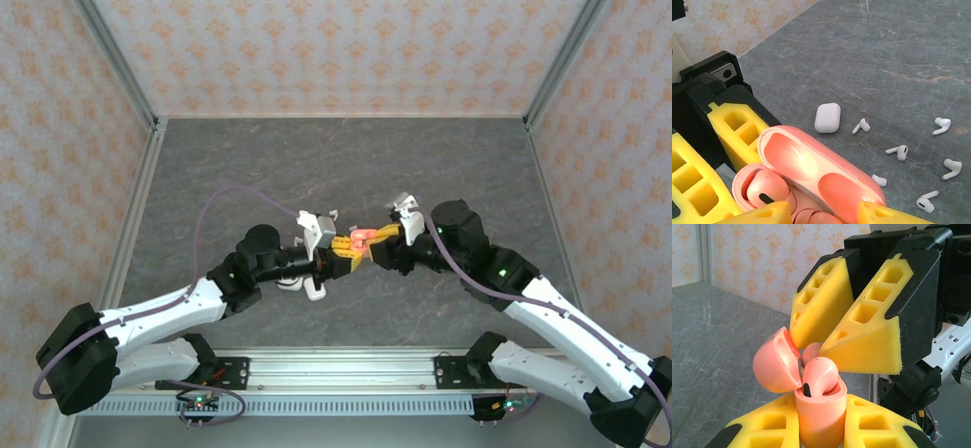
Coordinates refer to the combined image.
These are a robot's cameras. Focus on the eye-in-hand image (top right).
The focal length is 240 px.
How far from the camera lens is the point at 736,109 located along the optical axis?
0.127 meters

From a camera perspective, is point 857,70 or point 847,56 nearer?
point 857,70

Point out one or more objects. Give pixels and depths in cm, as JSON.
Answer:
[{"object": "grey tabletop", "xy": [919, 50], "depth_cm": 48.4}, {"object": "small closed white case", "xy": [827, 117], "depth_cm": 42.4}, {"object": "white earbuds", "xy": [942, 125], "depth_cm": 36.3}]

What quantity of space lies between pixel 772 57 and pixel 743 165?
1.747 ft

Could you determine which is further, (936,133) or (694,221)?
(936,133)

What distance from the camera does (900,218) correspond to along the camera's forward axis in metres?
0.073

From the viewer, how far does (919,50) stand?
48.3 centimetres

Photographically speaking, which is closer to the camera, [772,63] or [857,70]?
[857,70]

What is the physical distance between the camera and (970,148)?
0.337 m

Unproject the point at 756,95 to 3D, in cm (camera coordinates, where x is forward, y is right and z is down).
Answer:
(55.0, -14.8, -3.7)

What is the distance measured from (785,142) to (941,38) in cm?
48.8

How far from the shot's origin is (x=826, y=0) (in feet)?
2.350

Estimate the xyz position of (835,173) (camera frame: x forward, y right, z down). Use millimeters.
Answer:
(92, 5, 24)

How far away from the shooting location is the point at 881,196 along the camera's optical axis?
9.0 cm

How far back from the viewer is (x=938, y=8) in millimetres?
546

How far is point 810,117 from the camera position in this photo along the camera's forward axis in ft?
1.513

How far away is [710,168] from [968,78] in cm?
43.6

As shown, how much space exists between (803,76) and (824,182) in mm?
457
